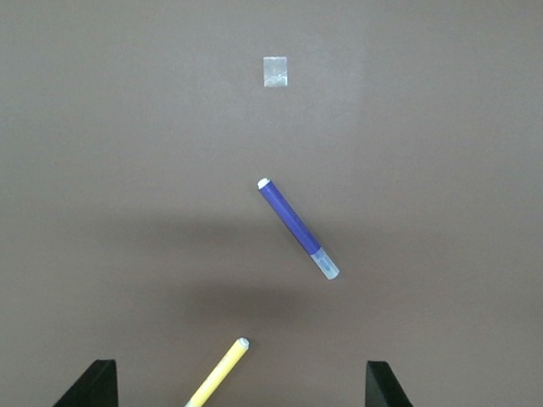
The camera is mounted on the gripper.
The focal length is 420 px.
how far is point column 266, row 163 from point column 361, row 299 in real life
[mm] Answer in JSON.
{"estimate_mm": 186}
the depth at point column 155, row 322 in mm? Answer in JSON.
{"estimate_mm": 472}
Depth to point column 266, row 163, please. [mm] Answer in JSON.
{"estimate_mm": 449}
